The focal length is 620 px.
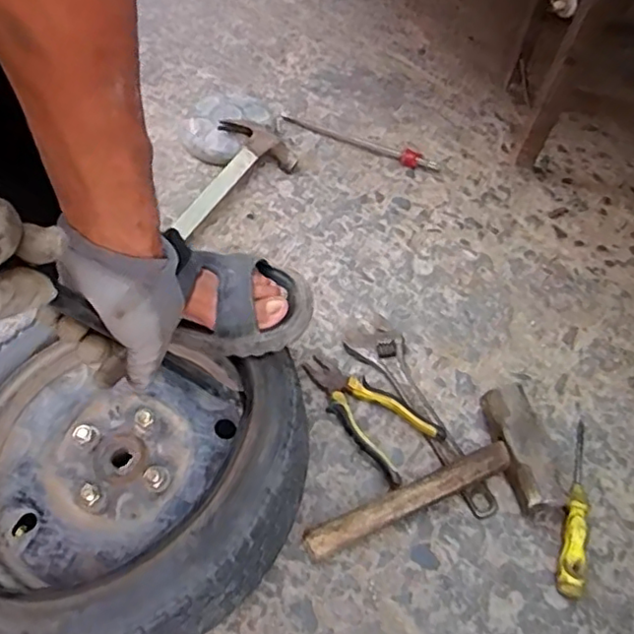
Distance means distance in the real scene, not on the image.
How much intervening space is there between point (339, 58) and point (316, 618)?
929 millimetres

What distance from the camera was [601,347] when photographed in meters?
0.82

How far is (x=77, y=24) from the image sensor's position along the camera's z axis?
290 mm

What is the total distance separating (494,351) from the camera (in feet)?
2.66

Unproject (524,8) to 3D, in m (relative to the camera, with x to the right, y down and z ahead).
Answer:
(0.397, -0.591, 1.189)

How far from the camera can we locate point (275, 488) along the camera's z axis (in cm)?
60.7

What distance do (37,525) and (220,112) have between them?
0.66m

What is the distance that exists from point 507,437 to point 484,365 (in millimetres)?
126

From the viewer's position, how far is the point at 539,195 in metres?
0.96

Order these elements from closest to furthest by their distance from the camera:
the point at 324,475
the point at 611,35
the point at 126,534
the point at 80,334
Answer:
the point at 80,334 → the point at 126,534 → the point at 324,475 → the point at 611,35

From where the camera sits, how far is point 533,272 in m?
0.88

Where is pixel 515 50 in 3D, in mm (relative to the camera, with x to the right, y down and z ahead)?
(366, -491, 1143)

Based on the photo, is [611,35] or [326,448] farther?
[611,35]

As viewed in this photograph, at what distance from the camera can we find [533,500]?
26.06 inches

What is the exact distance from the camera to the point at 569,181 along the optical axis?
0.98m

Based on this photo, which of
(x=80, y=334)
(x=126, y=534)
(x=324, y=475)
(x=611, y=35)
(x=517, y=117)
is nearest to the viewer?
(x=80, y=334)

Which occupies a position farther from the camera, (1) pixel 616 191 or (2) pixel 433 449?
(1) pixel 616 191

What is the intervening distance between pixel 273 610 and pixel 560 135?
33.40 inches

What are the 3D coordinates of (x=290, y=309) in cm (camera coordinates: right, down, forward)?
(-2.8, -0.8, 66.2)

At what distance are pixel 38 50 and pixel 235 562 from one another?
0.46 m

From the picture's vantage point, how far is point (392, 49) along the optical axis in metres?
1.15

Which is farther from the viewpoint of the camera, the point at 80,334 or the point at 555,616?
the point at 555,616

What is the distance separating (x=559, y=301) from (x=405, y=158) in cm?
33.4
